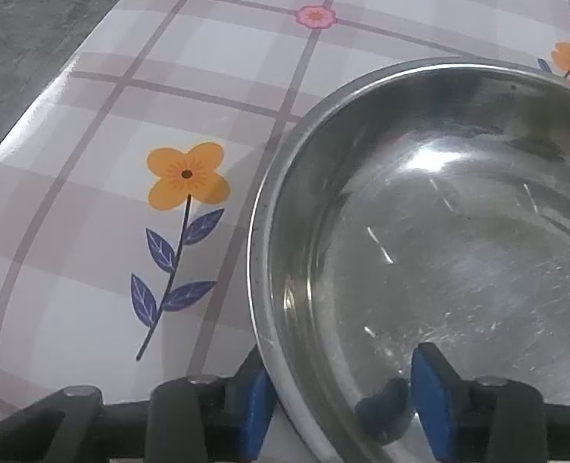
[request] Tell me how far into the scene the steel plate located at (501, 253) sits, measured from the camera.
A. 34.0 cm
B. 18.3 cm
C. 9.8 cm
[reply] B.
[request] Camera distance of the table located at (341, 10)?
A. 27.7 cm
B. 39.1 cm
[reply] A.
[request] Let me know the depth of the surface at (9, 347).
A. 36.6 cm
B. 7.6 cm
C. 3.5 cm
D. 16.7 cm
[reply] D.
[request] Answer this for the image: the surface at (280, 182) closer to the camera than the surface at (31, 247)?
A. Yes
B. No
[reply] A.
